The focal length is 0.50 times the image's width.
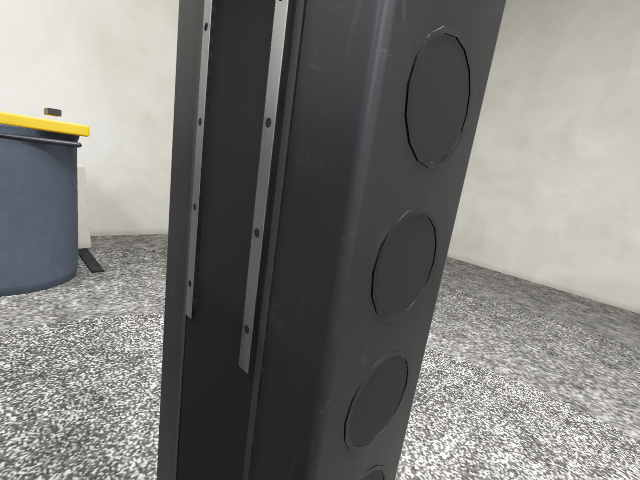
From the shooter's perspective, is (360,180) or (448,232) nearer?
(360,180)

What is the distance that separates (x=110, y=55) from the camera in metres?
2.282

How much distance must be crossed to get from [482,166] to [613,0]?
149.1 centimetres

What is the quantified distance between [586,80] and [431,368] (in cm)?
284.0

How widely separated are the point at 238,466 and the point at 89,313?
1503mm

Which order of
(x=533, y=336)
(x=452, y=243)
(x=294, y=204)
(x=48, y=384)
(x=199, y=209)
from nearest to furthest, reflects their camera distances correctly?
1. (x=294, y=204)
2. (x=199, y=209)
3. (x=48, y=384)
4. (x=533, y=336)
5. (x=452, y=243)

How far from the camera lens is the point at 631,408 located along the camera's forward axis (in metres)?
1.290

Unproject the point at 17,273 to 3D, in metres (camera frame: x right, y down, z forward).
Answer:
(-1.318, 0.146, 1.443)

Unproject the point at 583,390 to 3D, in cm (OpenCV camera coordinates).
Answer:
(108.7, 62.1, 136.7)

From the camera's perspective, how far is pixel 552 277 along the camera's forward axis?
293.0 centimetres

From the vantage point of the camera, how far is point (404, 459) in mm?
900

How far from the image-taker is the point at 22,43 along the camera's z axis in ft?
6.494

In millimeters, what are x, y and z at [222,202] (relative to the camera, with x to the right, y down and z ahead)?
(-65, -25, 221)

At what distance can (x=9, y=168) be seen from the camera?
1.343 metres

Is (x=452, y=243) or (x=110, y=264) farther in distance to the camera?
(x=452, y=243)

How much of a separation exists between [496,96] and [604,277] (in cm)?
185.6

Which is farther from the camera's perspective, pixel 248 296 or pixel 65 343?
pixel 65 343

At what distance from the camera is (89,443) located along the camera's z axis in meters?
0.812

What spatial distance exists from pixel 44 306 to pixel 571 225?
3617mm

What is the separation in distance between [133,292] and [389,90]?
71.81 inches

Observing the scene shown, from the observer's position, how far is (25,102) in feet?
6.729

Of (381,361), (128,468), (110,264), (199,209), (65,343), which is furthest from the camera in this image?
(110,264)

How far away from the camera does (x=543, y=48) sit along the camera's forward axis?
2.896m
